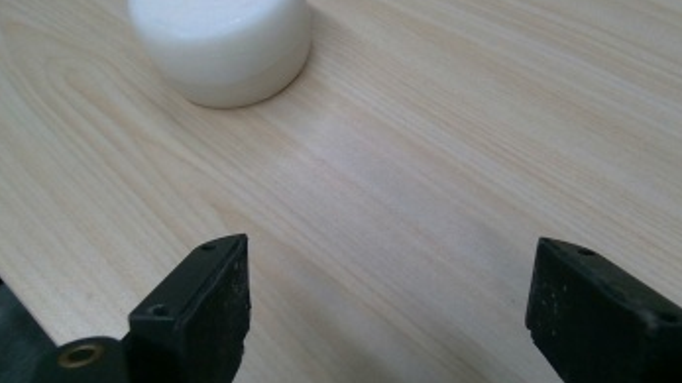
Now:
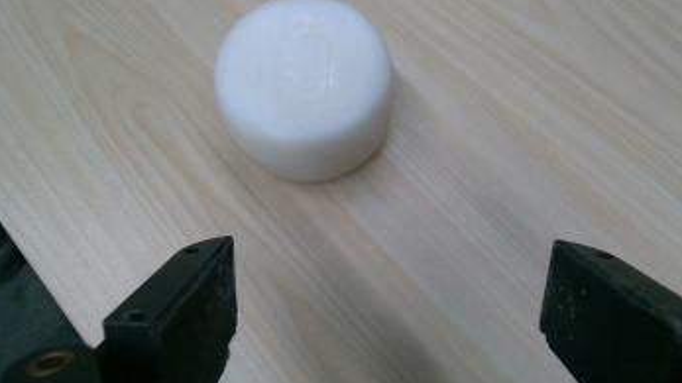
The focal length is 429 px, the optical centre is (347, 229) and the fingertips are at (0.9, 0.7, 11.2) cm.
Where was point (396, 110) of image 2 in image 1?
[317, 38]
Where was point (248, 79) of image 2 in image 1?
out of view
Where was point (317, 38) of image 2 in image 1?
out of view
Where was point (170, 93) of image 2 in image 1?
[101, 56]
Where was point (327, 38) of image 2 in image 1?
out of view
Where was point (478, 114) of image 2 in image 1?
[401, 31]
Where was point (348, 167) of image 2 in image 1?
[275, 89]
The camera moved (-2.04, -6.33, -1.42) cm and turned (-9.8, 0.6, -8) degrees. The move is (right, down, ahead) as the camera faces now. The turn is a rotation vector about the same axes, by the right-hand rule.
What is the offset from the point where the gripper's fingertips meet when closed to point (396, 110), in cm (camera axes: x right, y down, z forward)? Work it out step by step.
In image 1: (317, 38)
Lens distortion: small
Corrected for the turn = (317, 38) rotated by (9.8, -0.6, 8) degrees = (344, -61)
Parallax in y = -61 − 110 = -171 px
Pixels from centre = -61 − 229 = -290 px
Depth = (focal length × move down − pixels from centre × move ahead) ÷ parallax = (429 × (-6.33) − (-290) × (-1.42)) ÷ (-171) = (-2715.57 − 411.8) ÷ (-171) = -3127.37 ÷ (-171) = 18.3 cm
Right of the camera = (x − centre x) × depth ÷ focal length = (396 − 347) × 18.3 ÷ 429 = 2.1 cm
Down from the camera = (y − centre y) × depth ÷ focal length = (110 − 229) × 18.3 ÷ 429 = -5.1 cm
Offset = (right, down, depth) − fingertips = (2.1, -5.1, 18.3) − (0.9, 0.7, 11.2) = (1.2, -5.8, 7.1) cm
Between the fingers? no
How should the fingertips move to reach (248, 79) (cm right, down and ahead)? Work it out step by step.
In image 1: out of view, so can't triangulate
Depth by eye ≈ 14.7 cm
Right of the camera = (x − centre x) × depth ÷ focal length = (248 − 347) × 14.7 ÷ 429 = -3.4 cm
Down from the camera = (y − centre y) × depth ÷ focal length = (79 − 229) × 14.7 ÷ 429 = -5.1 cm
Offset = (right, down, depth) − fingertips = (-3.4, -5.1, 14.7) − (0.9, 0.7, 11.2) = (-4.3, -5.8, 3.5) cm
Between the fingers? no
